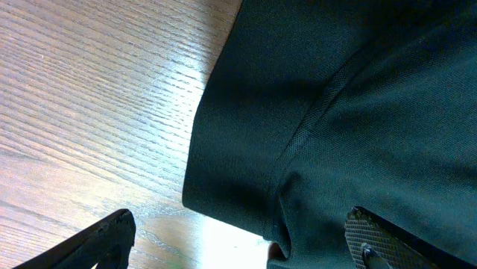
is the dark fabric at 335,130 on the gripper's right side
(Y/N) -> Y
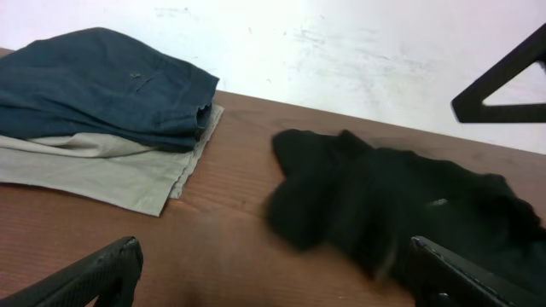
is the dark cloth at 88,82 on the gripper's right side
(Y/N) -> N
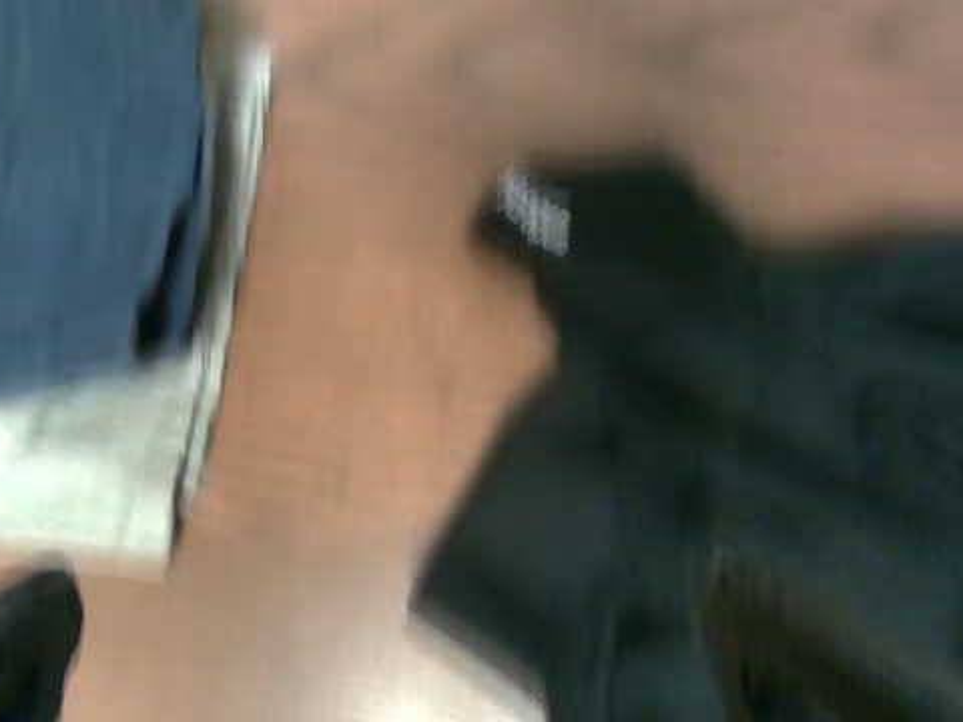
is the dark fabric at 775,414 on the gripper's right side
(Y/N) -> Y
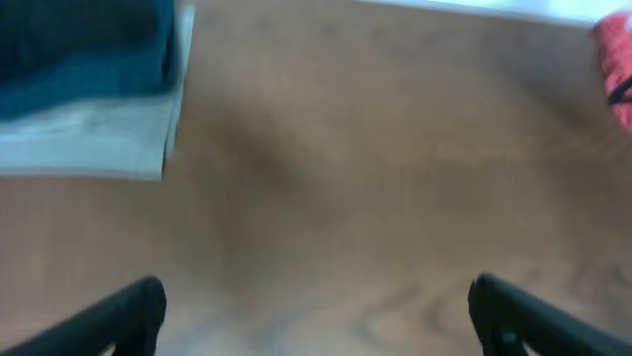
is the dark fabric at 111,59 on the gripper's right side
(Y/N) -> N
